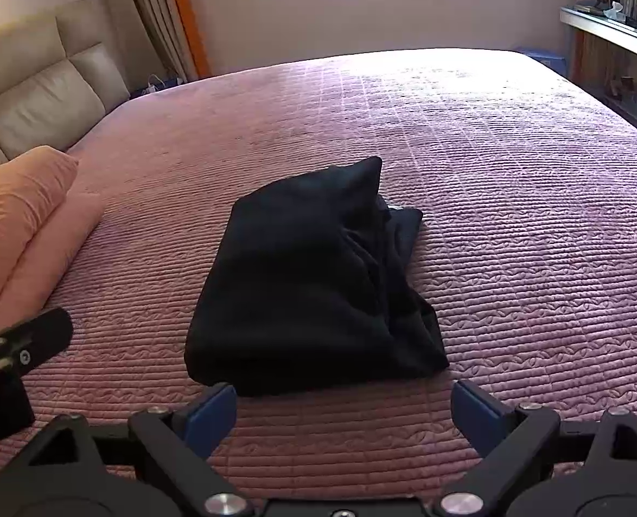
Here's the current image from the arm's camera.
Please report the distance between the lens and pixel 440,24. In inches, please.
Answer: 83.9in
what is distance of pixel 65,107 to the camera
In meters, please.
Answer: 1.344m
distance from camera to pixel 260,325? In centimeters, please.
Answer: 38.8cm
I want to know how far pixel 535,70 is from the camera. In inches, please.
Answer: 52.3in
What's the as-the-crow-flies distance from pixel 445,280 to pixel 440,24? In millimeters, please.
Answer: 2302mm
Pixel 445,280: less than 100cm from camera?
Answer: yes
